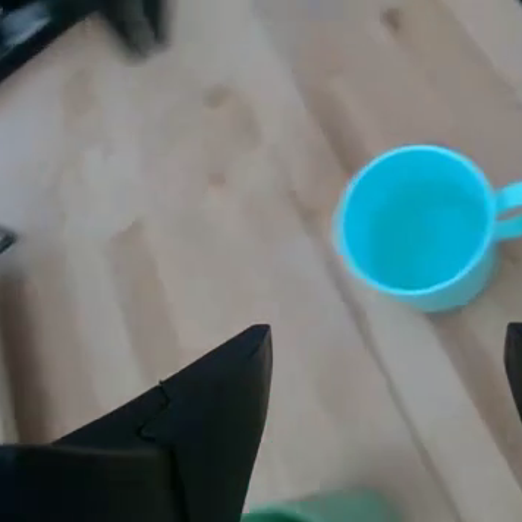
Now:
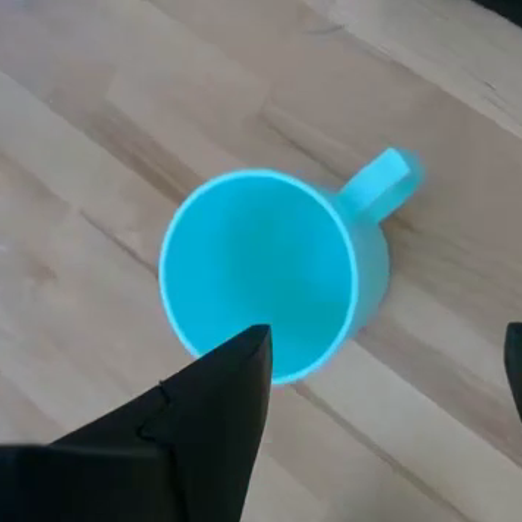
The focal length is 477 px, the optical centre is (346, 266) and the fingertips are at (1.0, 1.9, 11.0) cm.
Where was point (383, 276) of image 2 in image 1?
[479, 284]
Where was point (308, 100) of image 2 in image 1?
[479, 143]
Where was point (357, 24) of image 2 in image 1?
out of view
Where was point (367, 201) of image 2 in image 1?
[514, 202]
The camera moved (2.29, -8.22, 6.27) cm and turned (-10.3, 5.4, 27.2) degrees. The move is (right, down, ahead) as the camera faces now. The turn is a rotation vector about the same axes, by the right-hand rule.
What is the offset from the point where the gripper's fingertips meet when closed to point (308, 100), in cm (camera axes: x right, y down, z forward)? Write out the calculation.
Same point in image 1: (479, 143)
Lens distortion: small
Without the rotation = (479, 143) rotated by (10.3, -5.4, -27.2) degrees = (346, 11)
Parallax in y = 11 - 100 = -89 px
Pixels from centre = 11 - 266 = -255 px
Depth = (focal length * move down - pixels from centre * move ahead) / parallax = (477 * (-8.22) - (-255) * 6.27) / (-89) = (-3920.94 - (-1598.85)) / (-89) = -2322.09 / (-89) = 26.1 cm
Right of the camera = (x - centre x) * depth / focal length = (308 - 346) * 26.1 / 477 = -2.1 cm
Down from the camera = (y - centre y) * depth / focal length = (100 - 266) * 26.1 / 477 = -9.1 cm
From the fingertips = (right, down, depth) - fingertips = (-2.1, -9.1, 26.1) - (1.0, 1.9, 11.0) = (-3.1, -11.0, 15.1) cm
Between the fingers? no
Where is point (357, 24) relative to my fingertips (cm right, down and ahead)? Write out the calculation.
Same point in image 1: out of view, so can't triangulate
Depth by eye ~ 25.6 cm
Right of the camera = (x - centre x) * depth / focal length = (357 - 346) * 25.6 / 477 = 0.6 cm
Down from the camera = (y - centre y) * depth / focal length = (24 - 266) * 25.6 / 477 = -13.0 cm
From the fingertips = (right, down, depth) - fingertips = (0.6, -13.0, 25.6) - (1.0, 1.9, 11.0) = (-0.4, -14.9, 14.6) cm
Between the fingers? no
